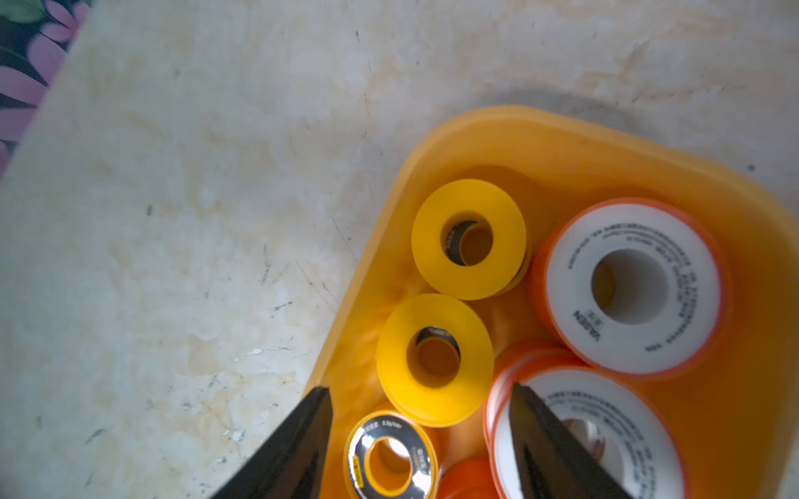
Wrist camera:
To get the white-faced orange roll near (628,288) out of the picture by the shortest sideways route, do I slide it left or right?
right

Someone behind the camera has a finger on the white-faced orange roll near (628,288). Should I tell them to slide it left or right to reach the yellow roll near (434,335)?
left

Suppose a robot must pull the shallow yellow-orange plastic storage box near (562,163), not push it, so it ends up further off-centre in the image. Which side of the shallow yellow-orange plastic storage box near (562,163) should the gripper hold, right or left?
right

